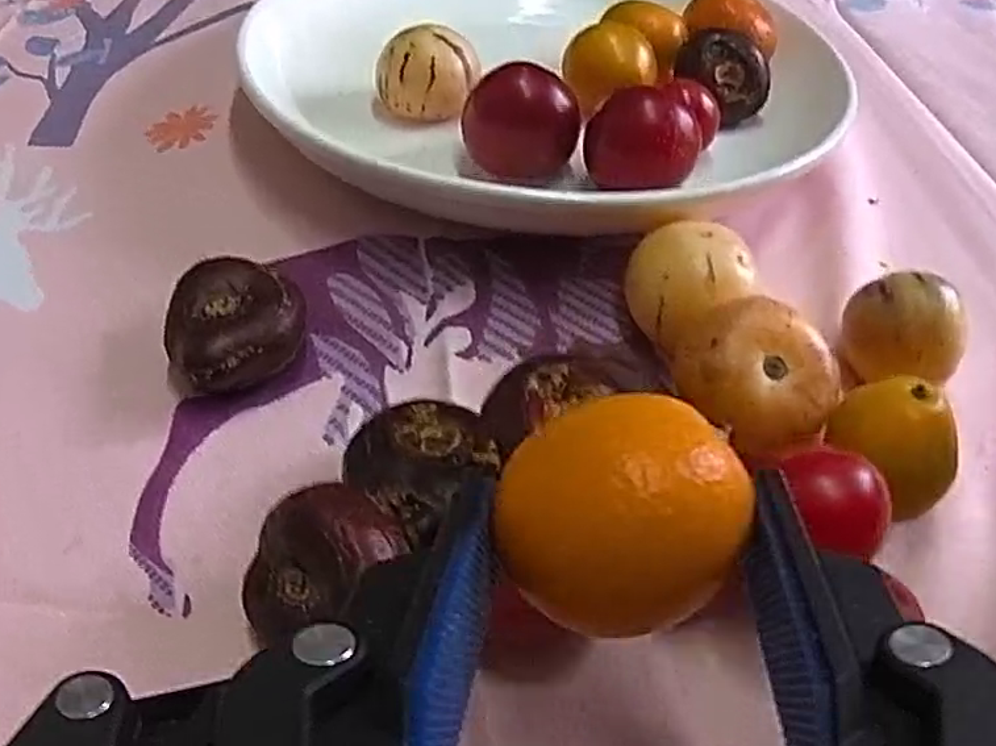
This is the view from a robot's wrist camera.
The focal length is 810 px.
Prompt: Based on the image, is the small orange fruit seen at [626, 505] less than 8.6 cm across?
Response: Yep.

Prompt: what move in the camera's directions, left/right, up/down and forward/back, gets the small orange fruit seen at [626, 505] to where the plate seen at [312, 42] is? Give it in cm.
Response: Left: 13.5 cm; up: 13.7 cm; forward: 22.1 cm.

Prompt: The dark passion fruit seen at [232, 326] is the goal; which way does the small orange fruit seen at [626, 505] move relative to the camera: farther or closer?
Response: Farther.

